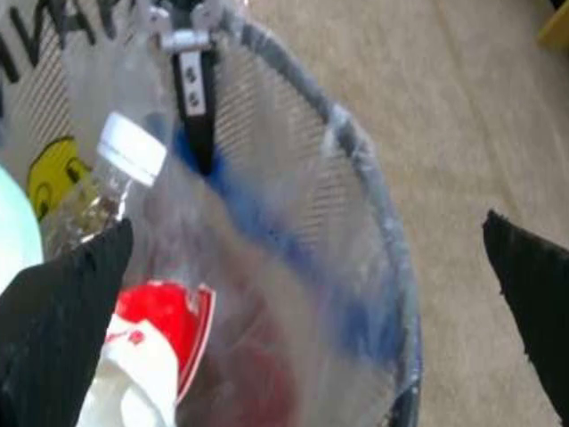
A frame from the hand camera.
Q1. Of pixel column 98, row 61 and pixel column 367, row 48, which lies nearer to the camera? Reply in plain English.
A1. Between pixel column 98, row 61 and pixel column 367, row 48, the one that comes first in depth is pixel column 98, row 61.

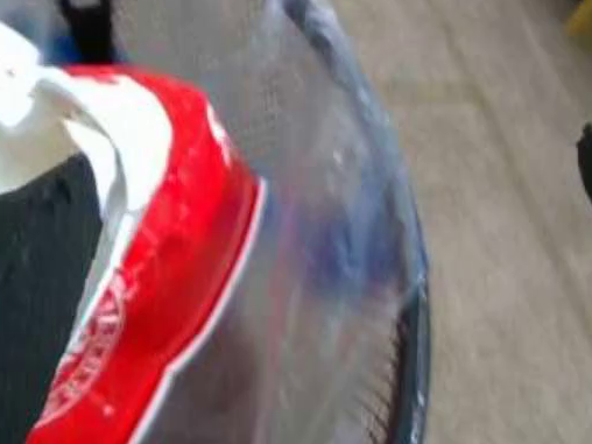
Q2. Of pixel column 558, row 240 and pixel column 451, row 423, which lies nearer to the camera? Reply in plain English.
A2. Between pixel column 558, row 240 and pixel column 451, row 423, the one that comes first in depth is pixel column 451, row 423.

